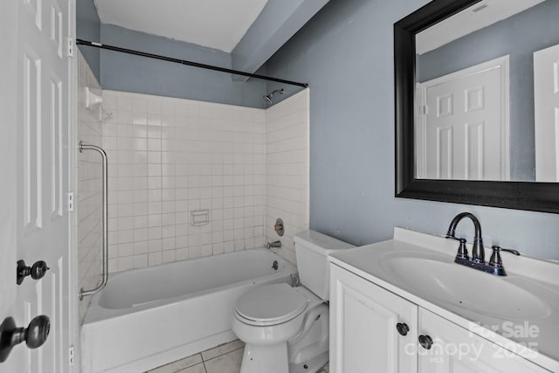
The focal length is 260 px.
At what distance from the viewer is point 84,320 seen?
4.81ft

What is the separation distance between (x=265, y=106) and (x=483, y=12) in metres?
2.01

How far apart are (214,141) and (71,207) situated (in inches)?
59.7

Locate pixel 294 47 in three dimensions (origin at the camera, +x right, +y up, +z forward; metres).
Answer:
(0.13, 1.22, 2.27)

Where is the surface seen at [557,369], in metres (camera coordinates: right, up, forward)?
(0.55, -0.36, 0.51)

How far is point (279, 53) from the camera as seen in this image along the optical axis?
8.24ft

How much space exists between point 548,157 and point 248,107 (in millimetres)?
2337

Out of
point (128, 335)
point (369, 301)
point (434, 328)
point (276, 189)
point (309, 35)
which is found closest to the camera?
point (434, 328)

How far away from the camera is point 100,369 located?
1.46 m

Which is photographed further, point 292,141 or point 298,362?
point 292,141

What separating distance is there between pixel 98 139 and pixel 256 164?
4.57ft

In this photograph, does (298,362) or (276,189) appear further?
(276,189)

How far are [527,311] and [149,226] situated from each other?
7.99ft

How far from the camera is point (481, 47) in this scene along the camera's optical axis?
1.05 meters

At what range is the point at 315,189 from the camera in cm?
203

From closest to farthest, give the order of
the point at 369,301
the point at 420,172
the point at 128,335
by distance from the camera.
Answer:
1. the point at 369,301
2. the point at 420,172
3. the point at 128,335

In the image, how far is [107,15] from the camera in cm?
205

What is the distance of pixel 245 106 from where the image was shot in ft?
8.95

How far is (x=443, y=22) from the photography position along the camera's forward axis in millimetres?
1168

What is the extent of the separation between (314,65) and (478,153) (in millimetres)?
1365

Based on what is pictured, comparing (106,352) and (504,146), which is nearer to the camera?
(504,146)

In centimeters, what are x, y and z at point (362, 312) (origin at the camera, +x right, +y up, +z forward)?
(31, -47, 96)

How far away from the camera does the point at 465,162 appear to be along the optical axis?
111cm
